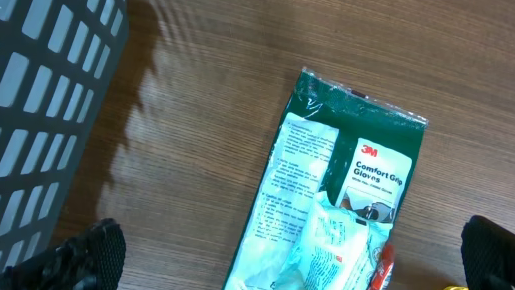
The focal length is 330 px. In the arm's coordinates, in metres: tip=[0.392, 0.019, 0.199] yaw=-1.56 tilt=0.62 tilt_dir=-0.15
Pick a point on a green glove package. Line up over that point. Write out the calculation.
Green glove package: pixel (345, 149)
Where the gripper would land: (266, 192)
Error right in the image: about 0.072 m
Error up in the image: about 0.039 m
Image right, in the arm's axes = (cos(yaw), sin(yaw)) = (cos(-1.56), sin(-1.56)) = (0.011, -1.000)
Image up, in the arm's axes = (-sin(yaw), cos(yaw)) = (1.000, 0.011)
Move = error right * image right + error up * image up = 0.072 * (0.011, -1.000) + 0.039 * (1.000, 0.011) = (0.040, -0.072) m
Goal = tip + move = (0.392, 0.019) + (0.040, -0.072) = (0.432, -0.053) m
Length of the move = sqrt(0.040^2 + (-0.072)^2) = 0.082 m
Lined up already (within 0.02 m)? 0.082 >= 0.02, so no
